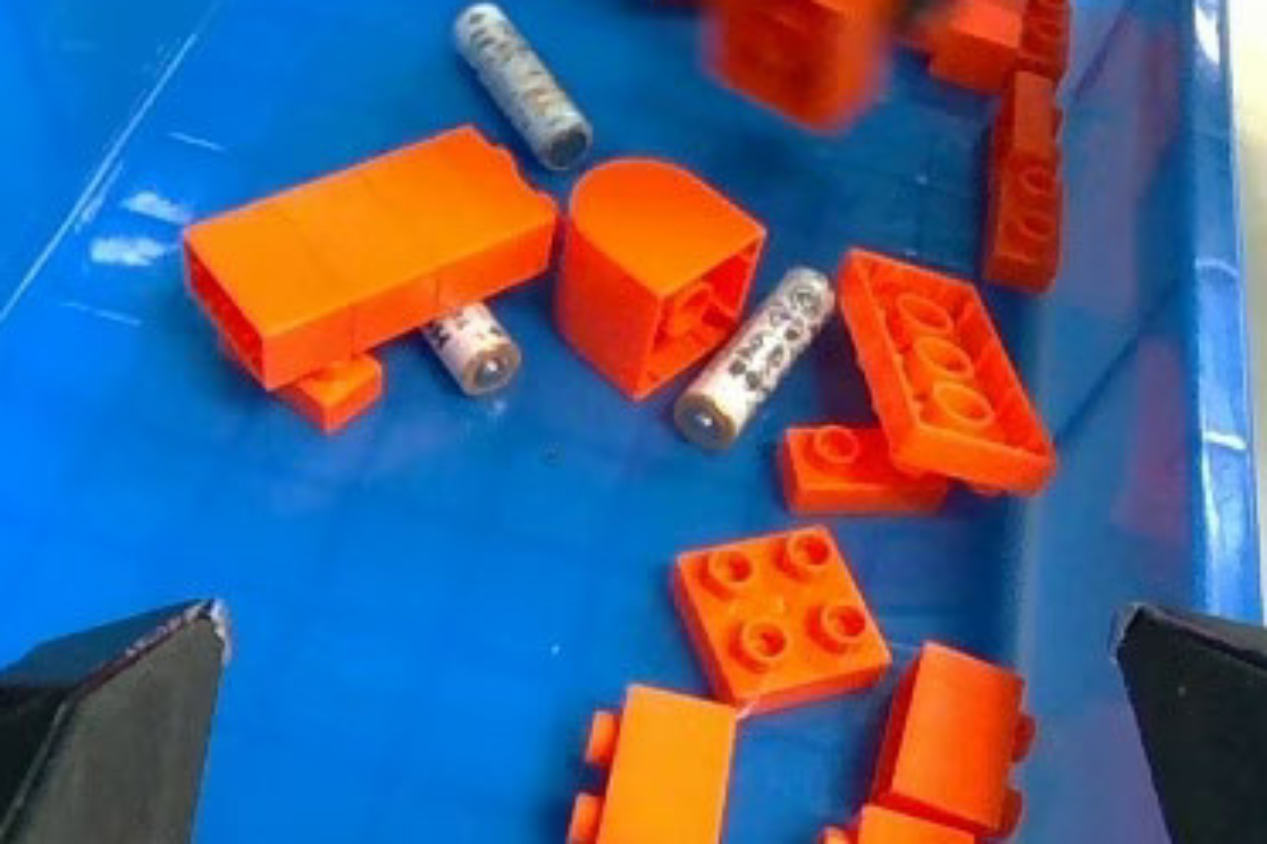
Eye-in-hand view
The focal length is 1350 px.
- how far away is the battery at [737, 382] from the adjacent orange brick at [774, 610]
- 4.7 centimeters
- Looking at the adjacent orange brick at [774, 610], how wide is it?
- 2.9 centimeters
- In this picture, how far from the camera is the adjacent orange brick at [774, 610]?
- 22.8 centimeters
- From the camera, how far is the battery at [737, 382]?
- 24.9 centimeters
